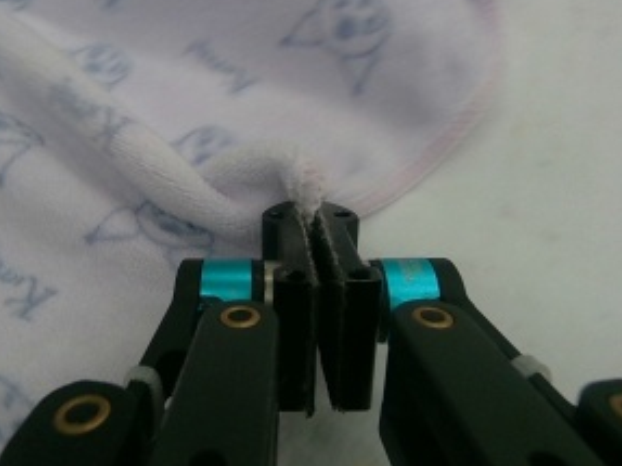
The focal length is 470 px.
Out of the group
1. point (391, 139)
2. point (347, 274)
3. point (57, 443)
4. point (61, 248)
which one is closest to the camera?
point (57, 443)

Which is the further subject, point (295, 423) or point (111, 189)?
point (111, 189)

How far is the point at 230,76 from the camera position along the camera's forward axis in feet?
0.529

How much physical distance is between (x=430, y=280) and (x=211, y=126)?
0.093 m

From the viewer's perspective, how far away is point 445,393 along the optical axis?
2.31 inches

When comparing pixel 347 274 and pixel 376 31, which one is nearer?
pixel 347 274

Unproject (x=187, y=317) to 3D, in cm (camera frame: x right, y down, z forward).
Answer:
(-2.0, 1.4, 7.7)

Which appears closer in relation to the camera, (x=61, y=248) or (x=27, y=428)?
(x=27, y=428)

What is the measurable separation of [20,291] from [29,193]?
0.029 metres

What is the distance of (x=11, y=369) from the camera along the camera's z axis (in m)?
0.094

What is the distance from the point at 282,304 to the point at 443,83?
10.5 cm

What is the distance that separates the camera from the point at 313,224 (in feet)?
0.357

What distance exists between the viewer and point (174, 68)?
0.162m

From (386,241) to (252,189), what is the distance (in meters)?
0.041

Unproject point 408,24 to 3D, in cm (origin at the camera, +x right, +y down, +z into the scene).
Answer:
(3.1, -6.7, 15.6)

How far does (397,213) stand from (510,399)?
8.8 centimetres

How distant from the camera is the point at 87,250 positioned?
0.116m

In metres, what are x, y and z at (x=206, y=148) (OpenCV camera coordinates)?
(-0.032, -0.026, 0.142)

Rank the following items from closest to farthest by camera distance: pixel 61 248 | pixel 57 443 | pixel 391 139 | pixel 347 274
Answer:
pixel 57 443 → pixel 347 274 → pixel 61 248 → pixel 391 139

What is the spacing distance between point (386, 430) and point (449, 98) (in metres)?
0.111

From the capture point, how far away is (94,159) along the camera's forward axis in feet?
0.413

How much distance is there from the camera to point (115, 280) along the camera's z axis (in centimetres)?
11.3

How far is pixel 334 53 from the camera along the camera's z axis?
0.520 feet
